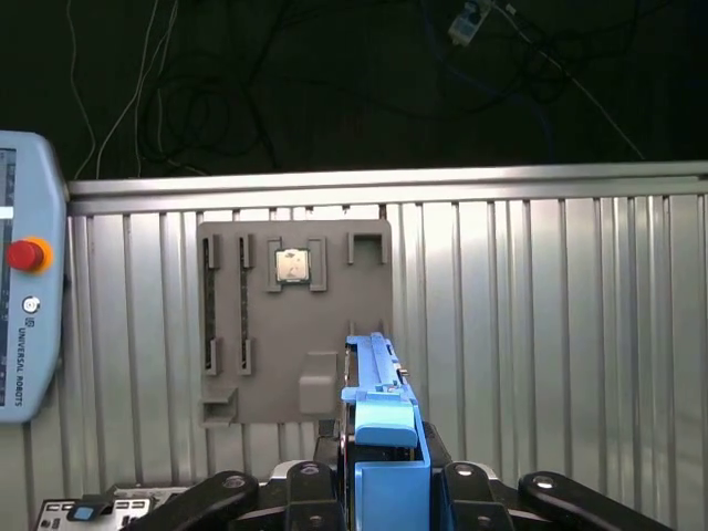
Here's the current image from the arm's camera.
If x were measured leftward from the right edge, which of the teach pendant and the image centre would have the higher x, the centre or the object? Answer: the object
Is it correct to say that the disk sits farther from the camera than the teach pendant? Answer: no
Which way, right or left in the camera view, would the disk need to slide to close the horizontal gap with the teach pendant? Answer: left
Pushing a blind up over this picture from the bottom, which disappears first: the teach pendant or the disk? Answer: the disk
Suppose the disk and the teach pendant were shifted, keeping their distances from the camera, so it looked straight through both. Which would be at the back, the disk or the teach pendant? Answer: the teach pendant
